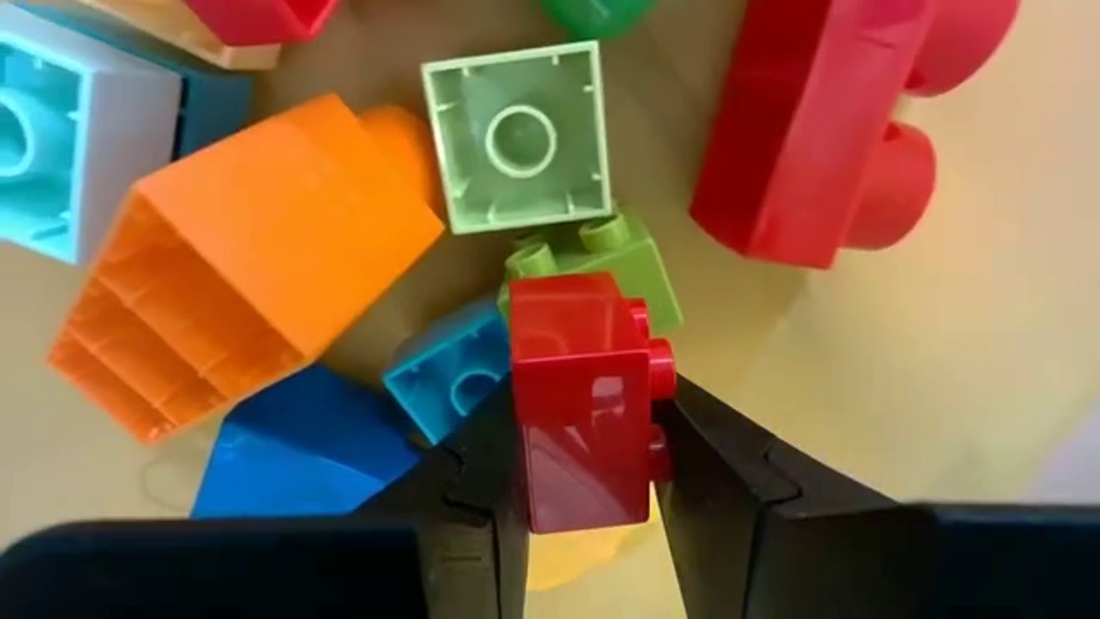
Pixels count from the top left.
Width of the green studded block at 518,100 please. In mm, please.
That'd be about 31 mm.
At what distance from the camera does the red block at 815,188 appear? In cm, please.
Somewhere near 9.5 cm.
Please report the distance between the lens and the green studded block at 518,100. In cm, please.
10.1 cm from the camera.
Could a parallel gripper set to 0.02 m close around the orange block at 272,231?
no
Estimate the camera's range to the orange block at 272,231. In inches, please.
Roughly 3.0 in from the viewpoint.
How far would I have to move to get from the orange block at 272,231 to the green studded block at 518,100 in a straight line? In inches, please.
I'd say 1.9 in.
